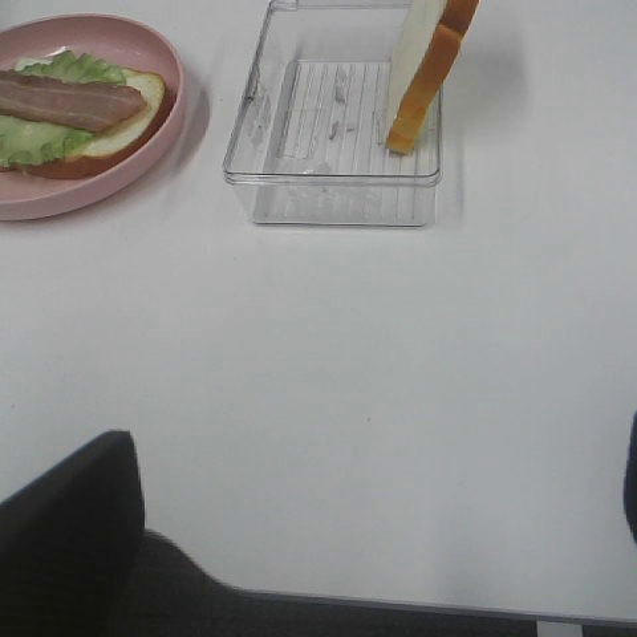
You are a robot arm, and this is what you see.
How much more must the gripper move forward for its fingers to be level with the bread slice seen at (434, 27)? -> Around 31.2 centimeters.
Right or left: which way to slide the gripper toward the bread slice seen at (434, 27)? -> Right.
